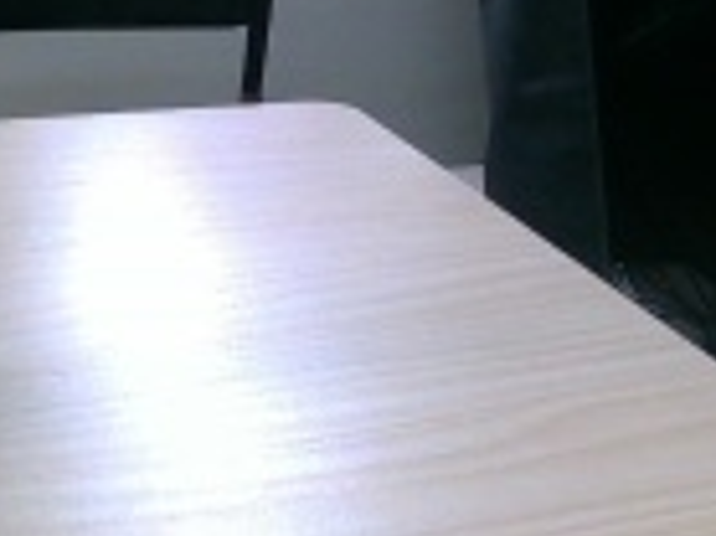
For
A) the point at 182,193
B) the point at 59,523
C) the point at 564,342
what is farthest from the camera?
the point at 182,193

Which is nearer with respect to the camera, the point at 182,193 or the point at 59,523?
the point at 59,523

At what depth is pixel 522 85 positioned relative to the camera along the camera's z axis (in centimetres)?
142.8

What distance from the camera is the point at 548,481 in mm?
288

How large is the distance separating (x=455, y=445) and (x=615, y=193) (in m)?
1.311

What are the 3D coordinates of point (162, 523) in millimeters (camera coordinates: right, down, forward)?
(-46, 59, 263)

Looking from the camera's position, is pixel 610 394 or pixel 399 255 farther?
pixel 399 255

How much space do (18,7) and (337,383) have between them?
28.62 inches

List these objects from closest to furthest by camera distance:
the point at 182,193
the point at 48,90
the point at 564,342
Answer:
the point at 564,342 < the point at 182,193 < the point at 48,90

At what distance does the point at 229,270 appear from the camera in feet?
1.359

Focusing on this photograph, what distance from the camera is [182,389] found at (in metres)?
0.327

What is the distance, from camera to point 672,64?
1475 millimetres

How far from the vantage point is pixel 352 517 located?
10.61 inches

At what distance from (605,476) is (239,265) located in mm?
173

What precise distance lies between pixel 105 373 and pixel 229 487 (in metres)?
0.075

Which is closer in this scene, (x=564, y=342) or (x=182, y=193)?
(x=564, y=342)

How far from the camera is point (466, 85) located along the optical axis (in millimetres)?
1824

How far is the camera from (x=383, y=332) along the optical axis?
0.366 metres

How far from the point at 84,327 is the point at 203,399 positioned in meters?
0.066

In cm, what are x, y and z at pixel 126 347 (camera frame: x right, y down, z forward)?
(-7.3, 2.5, 35.1)

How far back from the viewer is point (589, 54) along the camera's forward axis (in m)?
1.401

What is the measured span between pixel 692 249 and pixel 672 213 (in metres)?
0.056

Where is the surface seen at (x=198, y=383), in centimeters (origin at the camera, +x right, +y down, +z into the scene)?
(-4.7, 3.4, 32.9)
